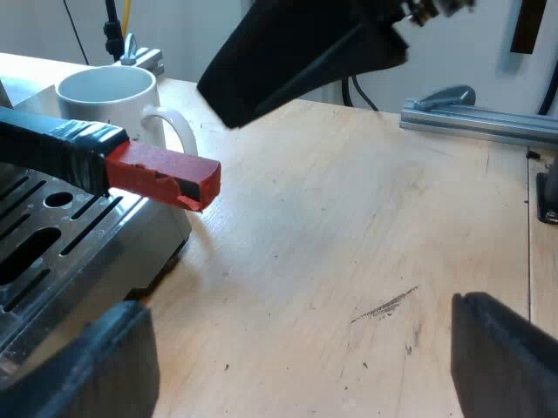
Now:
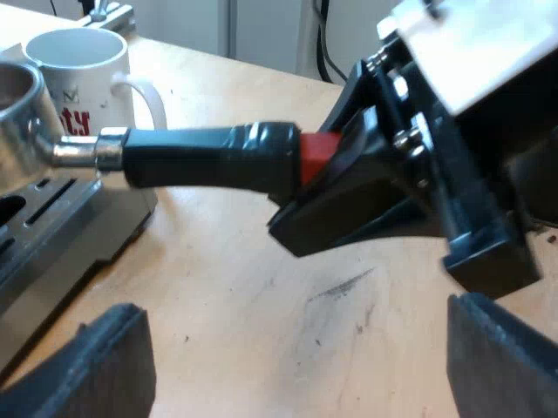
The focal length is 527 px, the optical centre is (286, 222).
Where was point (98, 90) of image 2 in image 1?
[129, 123]
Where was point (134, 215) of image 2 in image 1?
[168, 243]
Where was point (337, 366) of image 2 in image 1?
[387, 389]
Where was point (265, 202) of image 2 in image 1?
[299, 225]
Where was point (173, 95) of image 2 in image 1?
[203, 129]
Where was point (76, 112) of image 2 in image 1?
hidden
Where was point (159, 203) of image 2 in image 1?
[193, 232]
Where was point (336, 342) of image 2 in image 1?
[384, 364]
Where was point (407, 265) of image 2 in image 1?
[453, 281]
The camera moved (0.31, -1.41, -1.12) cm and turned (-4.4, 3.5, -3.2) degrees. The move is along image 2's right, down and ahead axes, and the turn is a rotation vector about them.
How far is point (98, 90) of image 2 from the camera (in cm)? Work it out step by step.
Same point in image 1: (129, 123)
Lens distortion: small
Without the rotation = (129, 123) rotated by (4.4, -3.5, 3.2) degrees = (97, 68)
Disparity in y = 68 - 90 = -22 px
Pixels from centre = 68 - 222 = -154 px
Depth = (focal length × move down - pixels from centre × move ahead) / disparity = (527 × (-1.41) - (-154) × (-1.12)) / (-22) = (-743.07 - 172.48) / (-22) = -915.55 / (-22) = 41.6 cm
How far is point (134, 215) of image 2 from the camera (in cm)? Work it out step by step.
Same point in image 1: (168, 243)
Lens distortion: small
Without the rotation = (168, 243) rotated by (4.4, -3.5, 3.2) degrees = (134, 195)
Disparity in y = 195 - 215 = -20 px
Pixels from centre = 195 - 222 = -27 px
Depth = (focal length × move down - pixels from centre × move ahead) / disparity = (527 × (-1.41) - (-27) × (-1.12)) / (-20) = (-743.07 - 30.24) / (-20) = -773.31 / (-20) = 38.7 cm
